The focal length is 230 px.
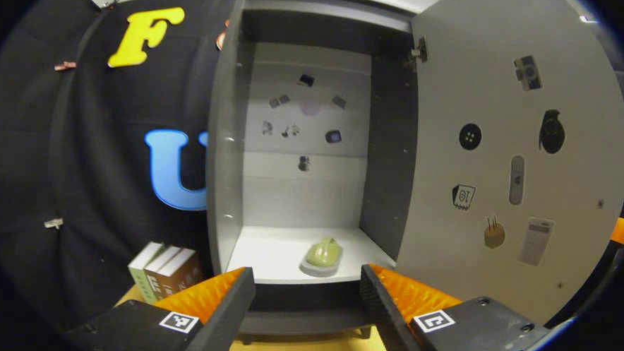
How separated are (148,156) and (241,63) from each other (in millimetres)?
531

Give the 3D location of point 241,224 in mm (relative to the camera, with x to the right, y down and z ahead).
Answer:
(-200, 163, 611)

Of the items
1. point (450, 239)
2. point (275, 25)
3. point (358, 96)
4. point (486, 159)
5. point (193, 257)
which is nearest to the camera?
point (486, 159)

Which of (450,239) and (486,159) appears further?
(450,239)

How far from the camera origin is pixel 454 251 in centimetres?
28.0

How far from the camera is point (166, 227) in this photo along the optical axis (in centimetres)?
69.8

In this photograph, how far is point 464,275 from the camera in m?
0.25

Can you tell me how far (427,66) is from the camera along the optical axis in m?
0.35

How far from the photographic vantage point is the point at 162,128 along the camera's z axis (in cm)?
64.7

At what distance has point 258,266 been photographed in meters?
0.42

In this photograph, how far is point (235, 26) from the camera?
11.44 inches

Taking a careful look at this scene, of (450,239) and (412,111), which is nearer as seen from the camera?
(450,239)

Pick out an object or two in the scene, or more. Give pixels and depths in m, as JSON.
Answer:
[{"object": "cabinet", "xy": [223, 152], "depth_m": 0.369}]

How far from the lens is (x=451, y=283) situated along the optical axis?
267 mm

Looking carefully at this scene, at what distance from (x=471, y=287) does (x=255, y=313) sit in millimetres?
490

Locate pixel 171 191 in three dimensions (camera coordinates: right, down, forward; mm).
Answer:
(-495, 70, 690)

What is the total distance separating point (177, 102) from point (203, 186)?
0.35 metres

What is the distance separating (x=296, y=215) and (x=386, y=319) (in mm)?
594
